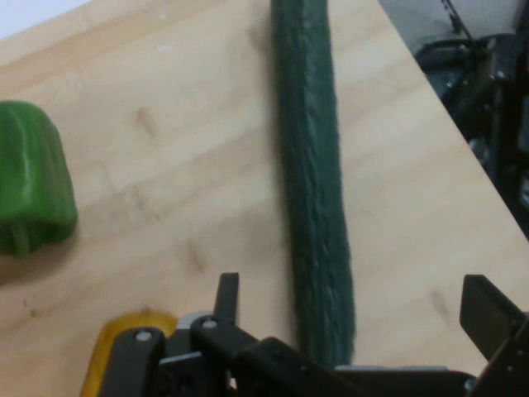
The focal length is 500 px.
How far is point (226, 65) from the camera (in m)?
0.355
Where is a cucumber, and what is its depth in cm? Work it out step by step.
Location: (309, 145)
Edge pixels: (285, 185), (341, 180)
Size in the image = √((341 − 285)² + (185 − 180)²) = 56 px
Actual size ≈ 3.5 cm
Distance = focal length × actual size / size in the image = 500 × 3.5 / 56 = 31.2 cm
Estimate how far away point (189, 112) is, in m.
0.347
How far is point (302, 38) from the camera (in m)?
0.316
